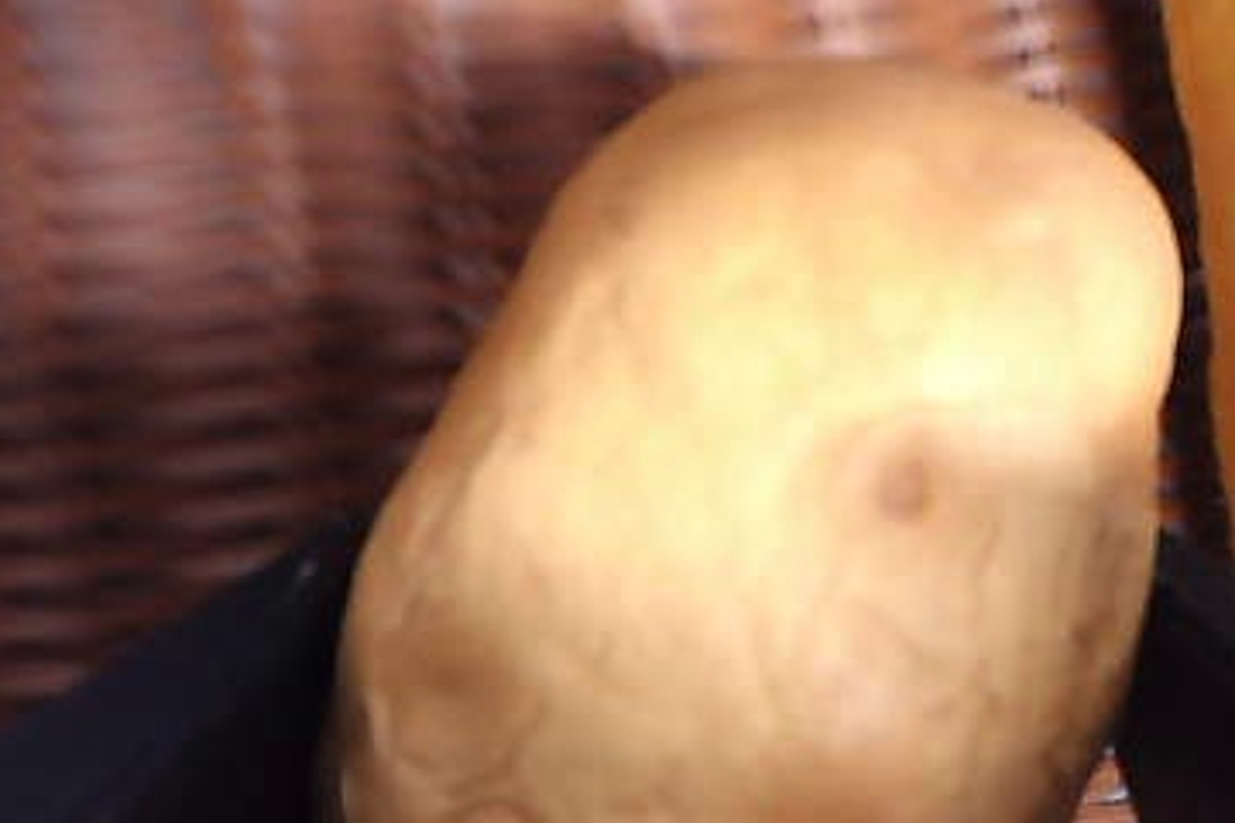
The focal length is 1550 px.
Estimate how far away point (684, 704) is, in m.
0.09
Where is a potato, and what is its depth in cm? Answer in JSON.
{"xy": [759, 557], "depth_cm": 9.3}
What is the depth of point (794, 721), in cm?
9.2
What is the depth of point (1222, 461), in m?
0.19
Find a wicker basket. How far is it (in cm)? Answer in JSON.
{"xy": [97, 118], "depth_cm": 17.1}
